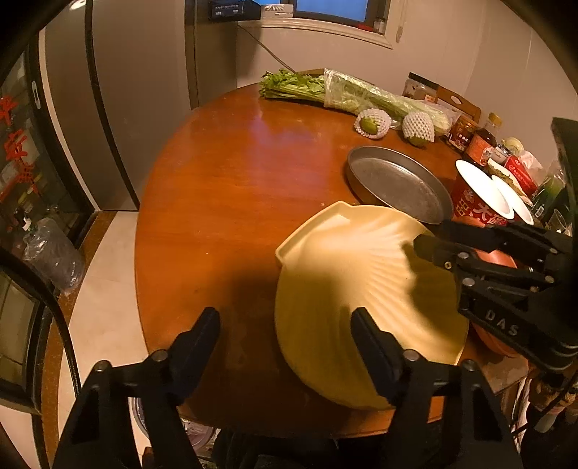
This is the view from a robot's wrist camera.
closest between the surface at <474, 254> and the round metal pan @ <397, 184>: The surface at <474, 254>.
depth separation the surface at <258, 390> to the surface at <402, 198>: 11.2 centimetres.
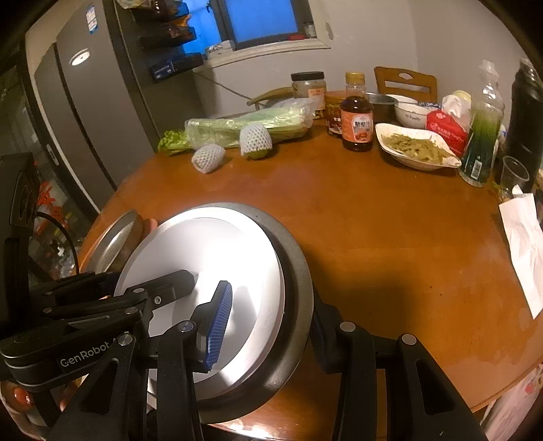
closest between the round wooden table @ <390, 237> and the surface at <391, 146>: The round wooden table @ <390, 237>.
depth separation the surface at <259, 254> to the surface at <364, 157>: 23.6 centimetres.
